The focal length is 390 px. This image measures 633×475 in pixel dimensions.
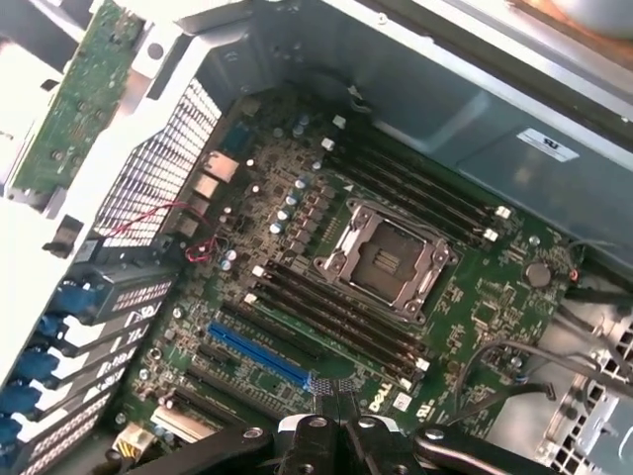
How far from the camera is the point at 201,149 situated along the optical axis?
0.936 feet

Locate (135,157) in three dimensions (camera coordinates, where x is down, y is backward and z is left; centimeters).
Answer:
(-4.6, -21.0, 9.8)

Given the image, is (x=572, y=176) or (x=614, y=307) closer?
(x=572, y=176)

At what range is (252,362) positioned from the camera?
32.4cm

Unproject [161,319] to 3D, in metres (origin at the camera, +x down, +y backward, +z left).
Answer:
(0.065, -0.326, 0.129)

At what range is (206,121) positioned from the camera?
27.0cm

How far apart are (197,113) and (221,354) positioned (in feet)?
0.616

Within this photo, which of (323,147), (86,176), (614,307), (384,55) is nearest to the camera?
(86,176)

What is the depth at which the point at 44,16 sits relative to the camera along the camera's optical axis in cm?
27.8

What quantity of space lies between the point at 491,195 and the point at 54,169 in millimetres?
346

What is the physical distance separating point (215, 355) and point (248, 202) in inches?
5.03

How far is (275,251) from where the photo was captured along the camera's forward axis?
12.74 inches

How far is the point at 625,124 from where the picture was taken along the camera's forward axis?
0.172m

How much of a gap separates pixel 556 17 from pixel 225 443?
43.8 cm

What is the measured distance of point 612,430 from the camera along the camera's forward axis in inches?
9.49

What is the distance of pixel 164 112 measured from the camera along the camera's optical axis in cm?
18.9

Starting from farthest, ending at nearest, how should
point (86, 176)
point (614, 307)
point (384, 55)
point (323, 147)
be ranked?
point (614, 307) → point (323, 147) → point (384, 55) → point (86, 176)

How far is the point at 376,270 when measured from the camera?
1.052 ft

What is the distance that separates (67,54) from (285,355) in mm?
299

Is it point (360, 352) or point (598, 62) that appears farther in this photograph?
point (598, 62)

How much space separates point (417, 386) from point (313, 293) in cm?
11.6

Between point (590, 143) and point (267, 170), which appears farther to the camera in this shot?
point (267, 170)

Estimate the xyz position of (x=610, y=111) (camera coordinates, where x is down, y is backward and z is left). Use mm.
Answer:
(-58, -171, -131)
